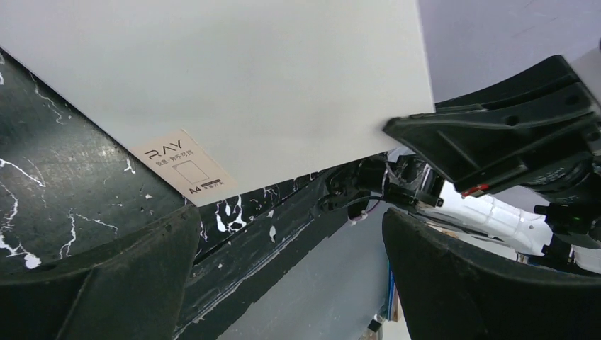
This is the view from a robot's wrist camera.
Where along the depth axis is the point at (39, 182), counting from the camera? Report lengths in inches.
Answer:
9.0in
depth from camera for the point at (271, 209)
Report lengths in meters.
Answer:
0.431m
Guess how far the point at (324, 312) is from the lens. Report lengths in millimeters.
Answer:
608mm
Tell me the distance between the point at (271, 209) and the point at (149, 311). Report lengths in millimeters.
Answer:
333mm
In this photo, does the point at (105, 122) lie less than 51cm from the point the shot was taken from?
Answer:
yes
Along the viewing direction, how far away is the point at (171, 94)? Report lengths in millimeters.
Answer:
217mm
